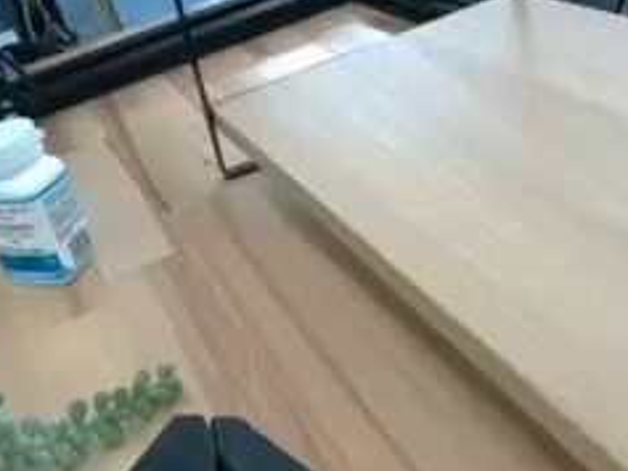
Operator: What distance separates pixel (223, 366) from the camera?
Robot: Close to 363 millimeters.
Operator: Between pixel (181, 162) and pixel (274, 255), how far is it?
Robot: approx 152 millimeters
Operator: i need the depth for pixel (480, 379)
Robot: Estimated at 327 millimeters.
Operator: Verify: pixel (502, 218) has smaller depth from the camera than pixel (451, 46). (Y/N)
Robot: Y
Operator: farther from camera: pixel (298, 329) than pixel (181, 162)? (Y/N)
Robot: N
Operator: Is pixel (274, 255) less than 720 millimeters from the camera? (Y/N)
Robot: Y
